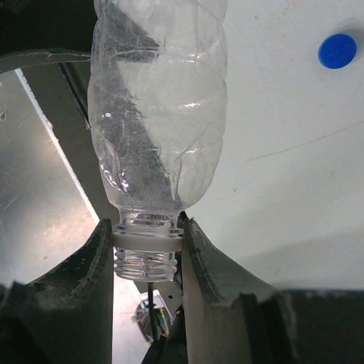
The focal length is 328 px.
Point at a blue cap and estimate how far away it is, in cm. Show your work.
Position in the image: (337, 51)
Endpoints: (330, 36), (345, 66)
Span in pixels = √((345 - 330)² + (66 - 36)²) = 34 px
Physical span ≈ 3.0 cm
Depth = focal length × physical span / span in pixels = 328 × 3.0 / 34 = 28.9 cm
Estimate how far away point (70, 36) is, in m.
0.173
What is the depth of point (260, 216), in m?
0.388
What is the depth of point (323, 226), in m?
0.365
